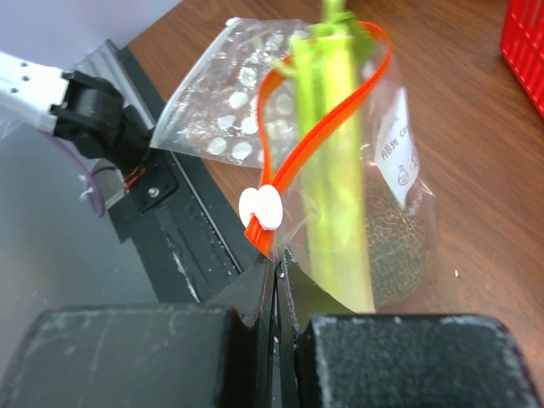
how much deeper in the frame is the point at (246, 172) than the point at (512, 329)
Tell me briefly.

14.4 cm more distance.

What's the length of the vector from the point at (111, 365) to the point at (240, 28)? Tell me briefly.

Close to 61.5 cm.

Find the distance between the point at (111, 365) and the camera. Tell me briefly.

Its depth is about 3.0 cm.

